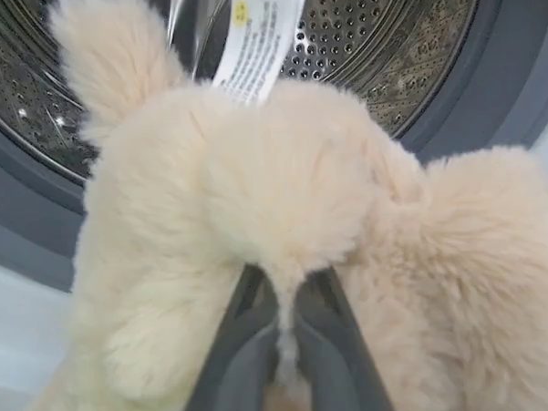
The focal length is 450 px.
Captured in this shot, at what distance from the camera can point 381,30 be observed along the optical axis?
1.874ft

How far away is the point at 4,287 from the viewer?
0.860 feet

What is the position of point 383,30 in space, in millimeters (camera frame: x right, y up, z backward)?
(138, 223, -571)

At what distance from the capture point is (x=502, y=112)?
0.750 ft

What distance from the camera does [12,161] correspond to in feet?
0.931

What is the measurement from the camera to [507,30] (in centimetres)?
23.4

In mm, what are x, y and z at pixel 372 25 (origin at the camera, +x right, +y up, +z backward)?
(125, 229, -573)

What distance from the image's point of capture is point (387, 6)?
56.0cm

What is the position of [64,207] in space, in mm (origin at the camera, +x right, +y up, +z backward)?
(-136, -2, -296)

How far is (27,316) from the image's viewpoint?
28.0 centimetres

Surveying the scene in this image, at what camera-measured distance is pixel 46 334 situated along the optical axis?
291 millimetres

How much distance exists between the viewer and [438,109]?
0.289 meters
